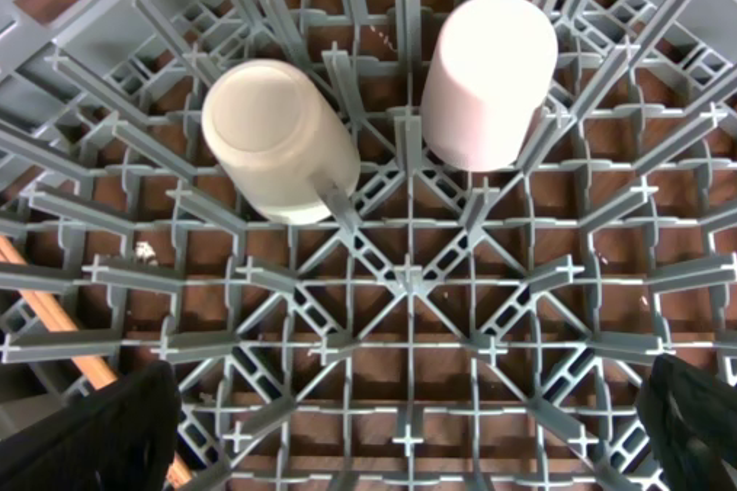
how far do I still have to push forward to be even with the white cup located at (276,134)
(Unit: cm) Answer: Roughly 14.4 centimeters.
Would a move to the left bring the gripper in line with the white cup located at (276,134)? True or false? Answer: True.
